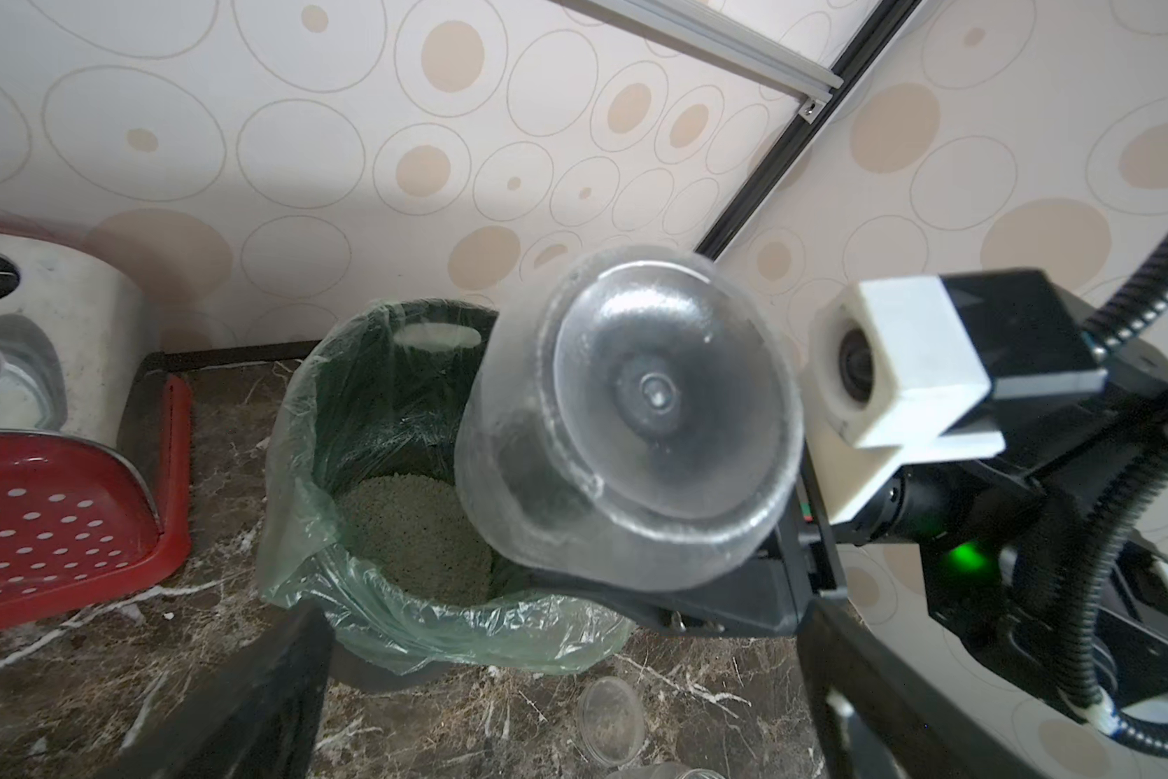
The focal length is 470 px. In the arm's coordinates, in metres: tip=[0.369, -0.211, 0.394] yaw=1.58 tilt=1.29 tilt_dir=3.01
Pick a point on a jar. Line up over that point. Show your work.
Jar: at (630, 419)
Spot straight below the gripper: below the image
Gap right in the image ≈ 0.001 m
Gap up in the image ≈ 0.028 m
Image right, in the arm's axes = (cos(yaw), sin(yaw)) = (cos(1.58), sin(1.58)) = (-0.009, 1.000)
Image up, in the arm's axes = (-sin(yaw), cos(yaw)) = (-1.000, -0.009)
Move = gap right × image right + gap up × image up = 0.001 × (-0.009, 1.000) + 0.028 × (-1.000, -0.009) = (-0.028, 0.001) m
Target = tip + move = (0.369, -0.211) + (-0.028, 0.001) = (0.341, -0.210) m
Length of the move = √((-0.028)² + 0.001²) = 0.028 m
Already lined up (within 0.02 m)? 0.028 ≥ 0.02, so no
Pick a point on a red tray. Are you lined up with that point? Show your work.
Red tray: at (26, 521)
Spot straight below the gripper: below the image
Gap right in the image ≈ -0.210 m
Gap up in the image ≈ 0.093 m
Image right, in the arm's axes = (cos(yaw), sin(yaw)) = (cos(1.58), sin(1.58)) = (-0.009, 1.000)
Image up, in the arm's axes = (-sin(yaw), cos(yaw)) = (-1.000, -0.009)
Move = gap right × image right + gap up × image up = -0.210 × (-0.009, 1.000) + 0.093 × (-1.000, -0.009) = (-0.091, -0.211) m
Target = tip + move = (0.369, -0.211) + (-0.091, -0.211) = (0.278, -0.422) m
Length of the move = √((-0.091)² + (-0.211)²) = 0.230 m
Lined up (within 0.02 m)? 0.230 ≥ 0.02, so no
